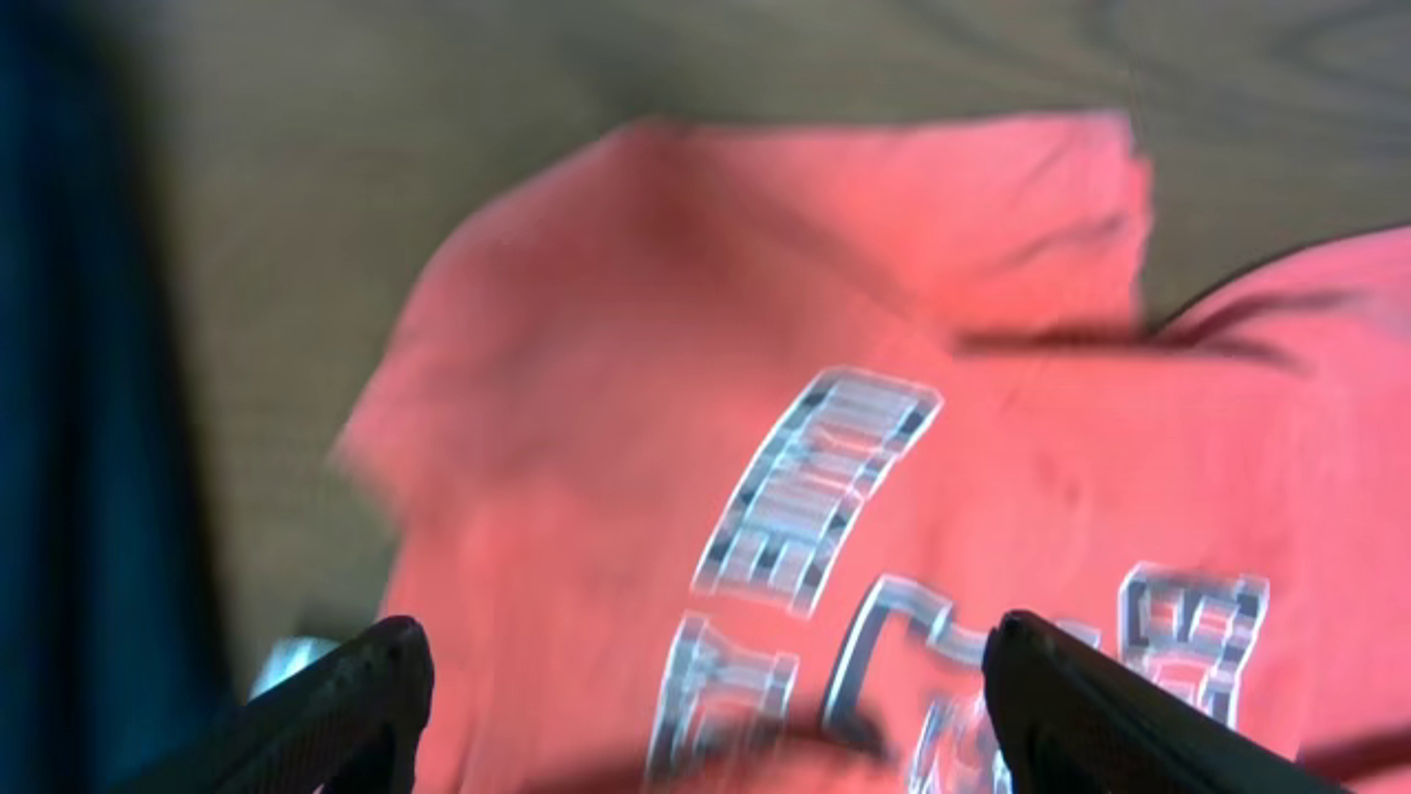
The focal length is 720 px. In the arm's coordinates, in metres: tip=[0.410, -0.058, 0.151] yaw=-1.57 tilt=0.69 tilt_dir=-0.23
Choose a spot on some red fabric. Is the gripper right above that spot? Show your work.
Red fabric: pixel (717, 267)
Going straight down, the gripper lands at: (623, 589)
Gap right in the image ≈ 0.031 m
Gap up in the image ≈ 0.120 m
Image right, in the arm's axes = (cos(yaw), sin(yaw)) = (cos(-1.57), sin(-1.57)) = (0.001, -1.000)
Image up, in the arm's axes = (-sin(yaw), cos(yaw)) = (1.000, 0.001)
Move = gap right × image right + gap up × image up = 0.031 × (0.001, -1.000) + 0.120 × (1.000, 0.001) = (0.120, -0.031) m
Target = tip + move = (0.410, -0.058) + (0.120, -0.031) = (0.530, -0.089) m
Length of the move = √(0.120² + (-0.031)²) = 0.124 m
Lined up (within 0.02 m)? 0.124 ≥ 0.02, so no
